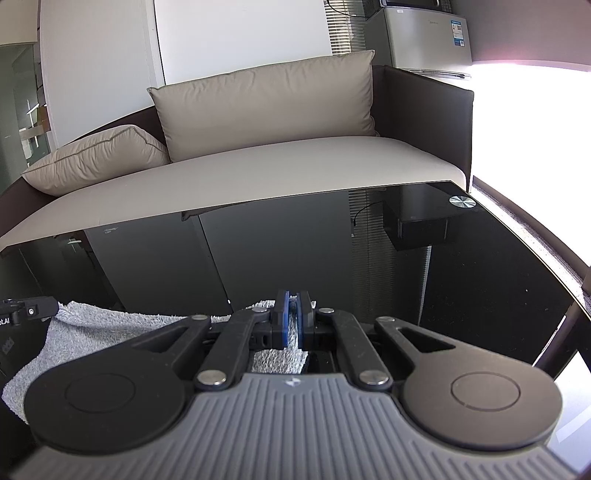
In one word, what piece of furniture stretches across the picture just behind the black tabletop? Sofa
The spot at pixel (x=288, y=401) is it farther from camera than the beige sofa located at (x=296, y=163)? no
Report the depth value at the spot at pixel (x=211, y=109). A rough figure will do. The spot at pixel (x=211, y=109) has a depth from the camera of 1065 mm.
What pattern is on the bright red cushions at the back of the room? The cushions are plain beige, not red.
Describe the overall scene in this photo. A dark gripper reaches over a glossy black table with a grey cloth lying on it. Behind the table is a sofa with a light seat, dark frame and two cushions. Bright light comes in on the right, and a silver appliance stands in the back corner.
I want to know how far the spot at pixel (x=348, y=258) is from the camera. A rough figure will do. From the viewpoint of this photo, the spot at pixel (x=348, y=258) is 273 mm away.
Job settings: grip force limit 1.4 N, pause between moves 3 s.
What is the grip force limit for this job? The grip force limit is 1.4 N.
